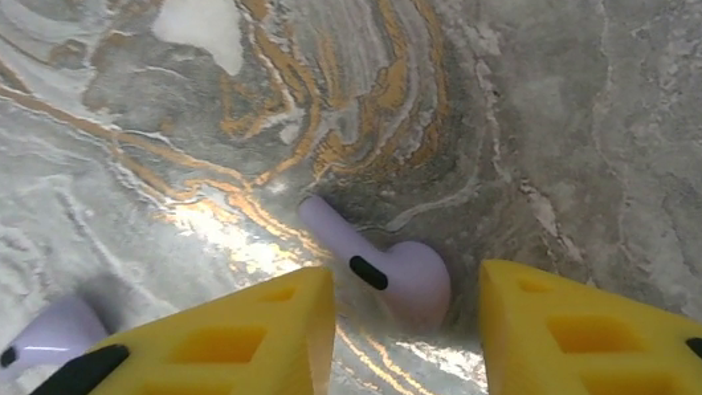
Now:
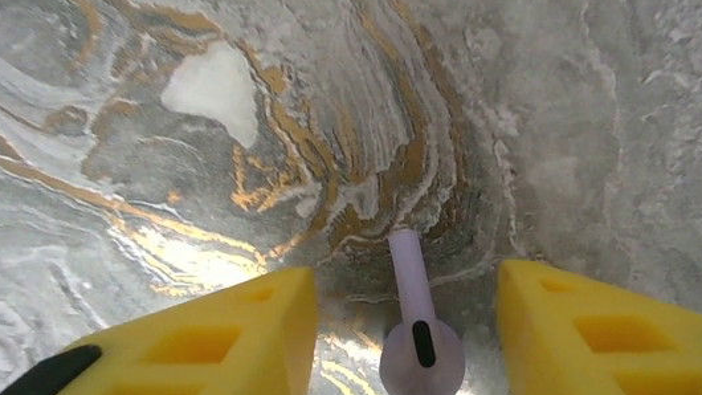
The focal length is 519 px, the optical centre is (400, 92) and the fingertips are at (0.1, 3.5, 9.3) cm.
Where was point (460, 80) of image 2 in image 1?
out of view
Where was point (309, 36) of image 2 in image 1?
out of view
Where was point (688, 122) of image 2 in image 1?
[683, 35]
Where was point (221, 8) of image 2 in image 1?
out of view
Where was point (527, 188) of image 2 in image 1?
[511, 110]
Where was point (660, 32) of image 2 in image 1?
out of view
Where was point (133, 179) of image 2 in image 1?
[128, 109]
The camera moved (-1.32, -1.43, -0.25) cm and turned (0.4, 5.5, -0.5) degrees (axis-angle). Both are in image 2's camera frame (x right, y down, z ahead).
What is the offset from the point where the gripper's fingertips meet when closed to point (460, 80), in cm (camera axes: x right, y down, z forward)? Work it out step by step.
Same point in image 1: out of view, so can't triangulate
Estimated depth ≈ 9.9 cm
Right of the camera = (x - centre x) * depth / focal length = (460 - 400) * 9.9 / 519 = 1.1 cm
Down from the camera = (y - centre y) * depth / focal length = (80 - 92) * 9.9 / 519 = -0.2 cm
Offset = (right, down, depth) - fingertips = (1.1, -0.2, 9.9) - (0.1, 3.5, 9.3) = (1.0, -3.7, 0.6) cm
Between the fingers? no
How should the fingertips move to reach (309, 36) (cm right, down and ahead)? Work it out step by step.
Same point in image 1: out of view, so can't triangulate
Estimated depth ≈ 10.1 cm
Right of the camera = (x - centre x) * depth / focal length = (309 - 400) * 10.1 / 519 = -1.8 cm
Down from the camera = (y - centre y) * depth / focal length = (36 - 92) * 10.1 / 519 = -1.1 cm
Offset = (right, down, depth) - fingertips = (-1.8, -1.1, 10.1) - (0.1, 3.5, 9.3) = (-1.9, -4.6, 0.8) cm
Between the fingers? no
